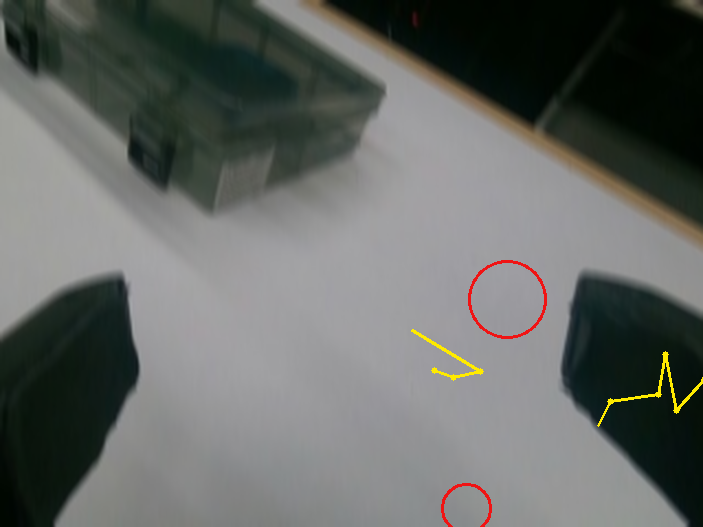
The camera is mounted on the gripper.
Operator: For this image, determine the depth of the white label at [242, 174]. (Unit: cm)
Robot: around 22.3 centimeters
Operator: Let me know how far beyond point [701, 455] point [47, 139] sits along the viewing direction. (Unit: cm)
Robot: around 15.6 centimeters
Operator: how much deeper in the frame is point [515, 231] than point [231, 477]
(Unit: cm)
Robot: around 17.2 centimeters
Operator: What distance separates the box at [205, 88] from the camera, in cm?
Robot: around 19.2 centimeters
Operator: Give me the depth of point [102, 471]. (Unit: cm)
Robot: around 13.4 centimeters
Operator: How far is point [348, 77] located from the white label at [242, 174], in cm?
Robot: around 11.5 centimeters
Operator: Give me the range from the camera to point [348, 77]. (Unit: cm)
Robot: around 29.7 centimeters
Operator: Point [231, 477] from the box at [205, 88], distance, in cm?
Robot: around 14.8 centimeters
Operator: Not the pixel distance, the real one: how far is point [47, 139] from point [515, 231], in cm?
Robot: around 27.7 centimeters
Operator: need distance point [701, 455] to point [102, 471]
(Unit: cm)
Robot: around 14.1 centimeters
